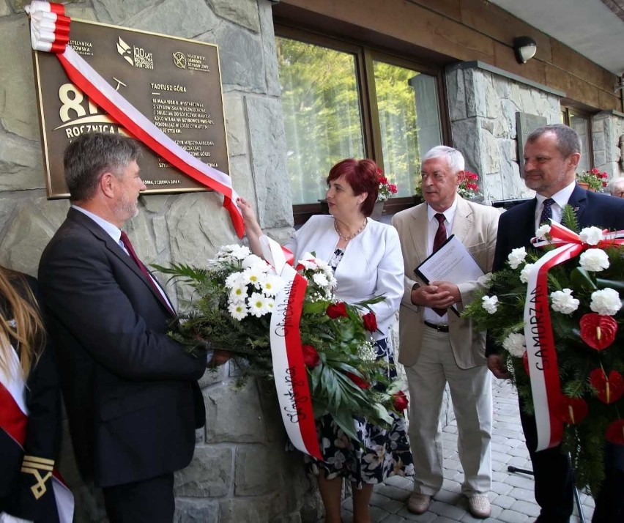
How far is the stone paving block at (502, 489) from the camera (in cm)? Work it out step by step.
Edges: (490, 491), (514, 491)
True size ≈ 14.5 cm
Size in the image = 514 - 490 = 24 px
Focal length ≈ 520 px
Distance from the camera = focal length * true size / size in the image = 520 * 14.5 / 24 = 314.2 cm
